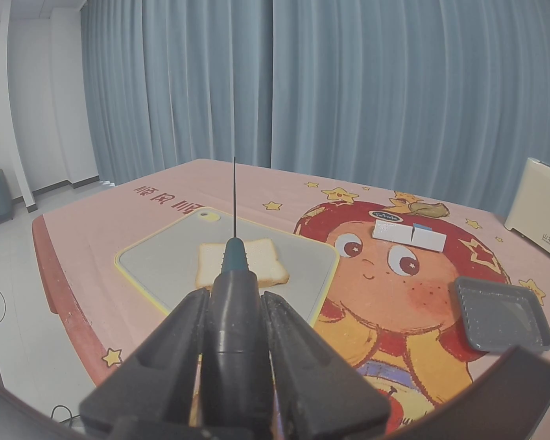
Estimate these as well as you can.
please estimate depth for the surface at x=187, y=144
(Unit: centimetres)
~136.7cm
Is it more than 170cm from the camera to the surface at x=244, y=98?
no
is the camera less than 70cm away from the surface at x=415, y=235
yes
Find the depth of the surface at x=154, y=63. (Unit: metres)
~1.133m
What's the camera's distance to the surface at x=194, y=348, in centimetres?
~6.2cm
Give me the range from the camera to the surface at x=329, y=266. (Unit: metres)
~0.255m
